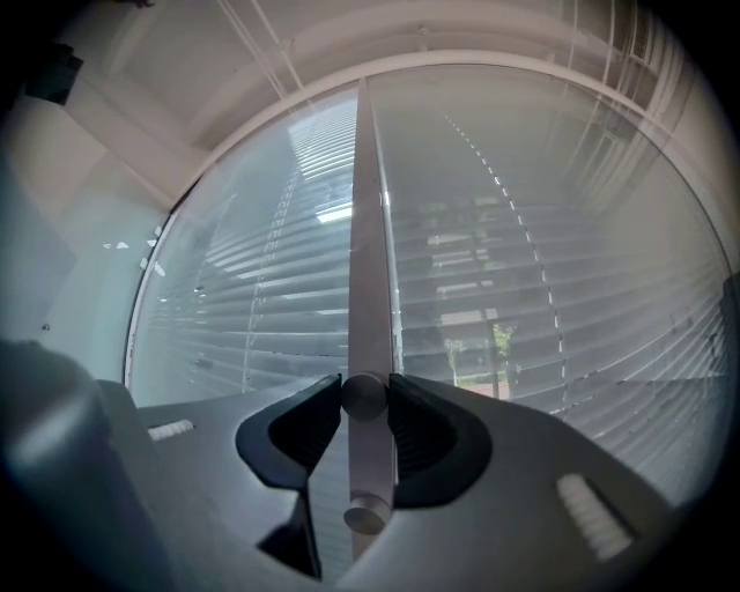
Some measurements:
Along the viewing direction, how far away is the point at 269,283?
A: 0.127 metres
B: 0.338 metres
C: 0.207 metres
C
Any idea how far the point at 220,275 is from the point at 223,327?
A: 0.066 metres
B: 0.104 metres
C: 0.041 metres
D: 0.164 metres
B
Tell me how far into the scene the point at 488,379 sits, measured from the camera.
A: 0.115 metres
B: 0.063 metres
A
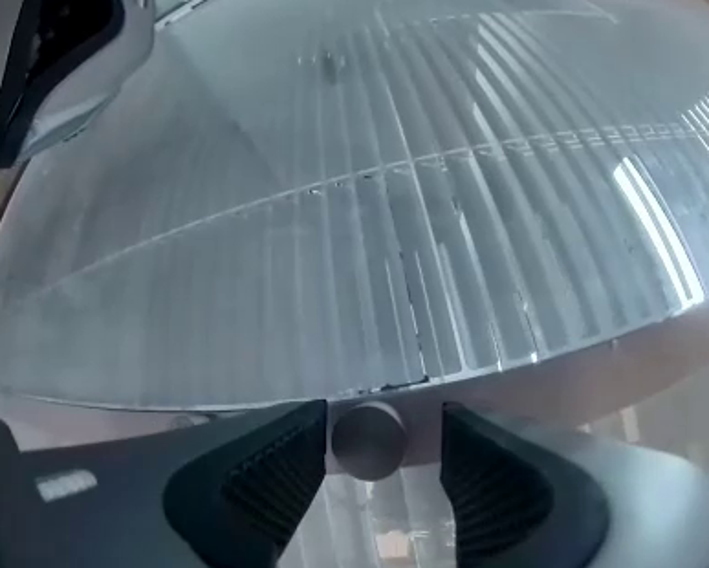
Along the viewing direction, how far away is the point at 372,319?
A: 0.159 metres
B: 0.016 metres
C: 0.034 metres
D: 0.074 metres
A
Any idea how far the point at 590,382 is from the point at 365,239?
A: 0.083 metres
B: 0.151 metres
B
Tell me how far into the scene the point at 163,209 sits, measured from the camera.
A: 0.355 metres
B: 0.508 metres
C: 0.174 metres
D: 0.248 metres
D
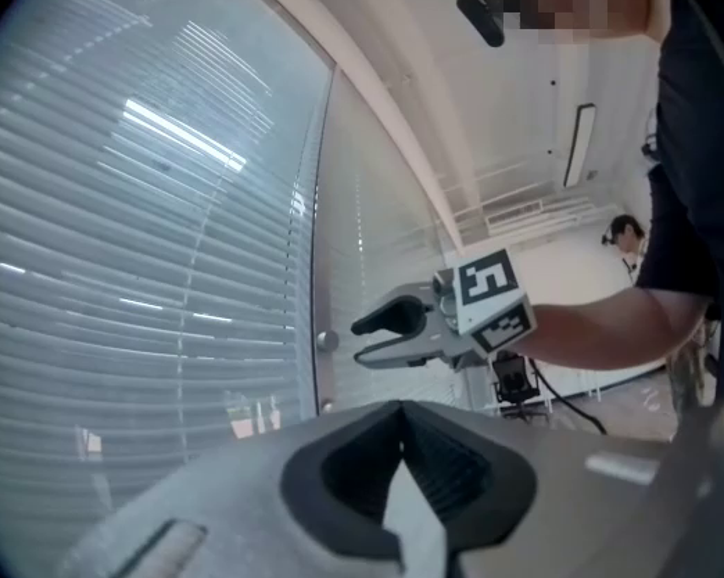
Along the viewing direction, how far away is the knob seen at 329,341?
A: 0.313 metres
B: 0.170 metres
A
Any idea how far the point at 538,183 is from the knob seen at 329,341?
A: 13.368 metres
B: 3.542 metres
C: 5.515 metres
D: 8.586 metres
B
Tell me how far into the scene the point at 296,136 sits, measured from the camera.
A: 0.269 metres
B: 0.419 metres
B
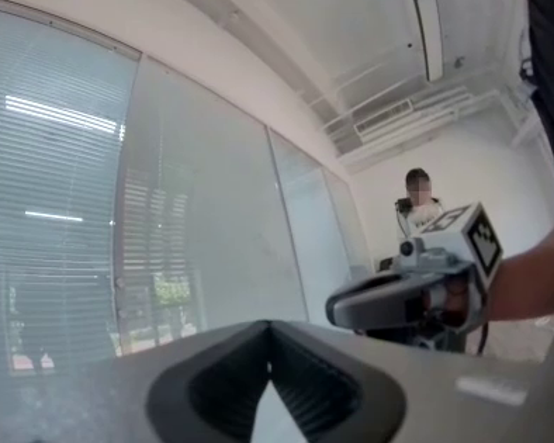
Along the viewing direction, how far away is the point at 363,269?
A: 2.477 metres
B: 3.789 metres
A
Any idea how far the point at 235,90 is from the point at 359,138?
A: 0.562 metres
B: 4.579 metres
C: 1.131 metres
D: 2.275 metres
D
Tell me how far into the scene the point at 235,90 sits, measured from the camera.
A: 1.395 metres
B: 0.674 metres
A
